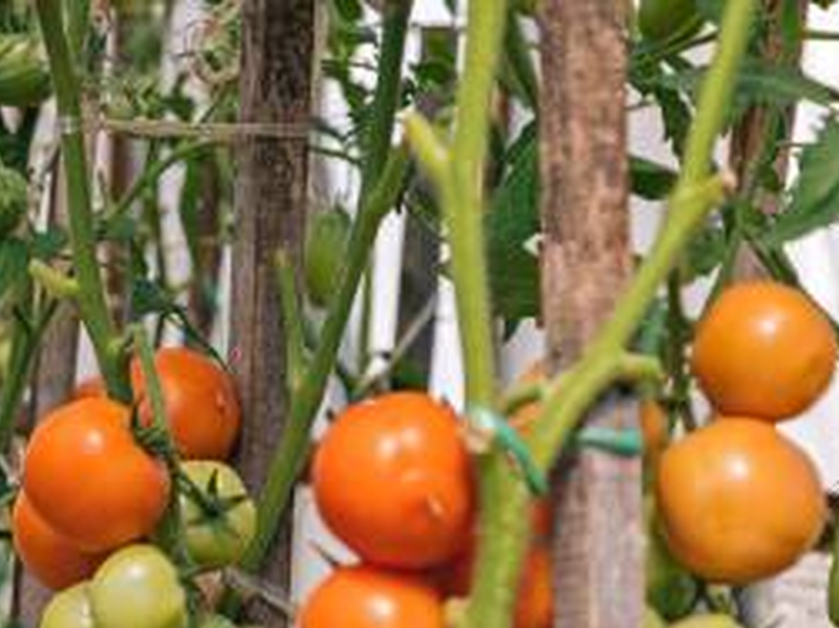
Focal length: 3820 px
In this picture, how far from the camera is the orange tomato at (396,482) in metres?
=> 1.45 m.
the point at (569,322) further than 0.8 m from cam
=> Yes.
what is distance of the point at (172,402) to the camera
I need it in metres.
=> 1.69 m.
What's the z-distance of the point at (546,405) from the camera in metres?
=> 1.44 m.
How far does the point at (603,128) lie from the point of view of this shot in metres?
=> 1.45 m.
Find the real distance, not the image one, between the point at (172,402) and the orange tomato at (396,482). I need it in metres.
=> 0.26 m.
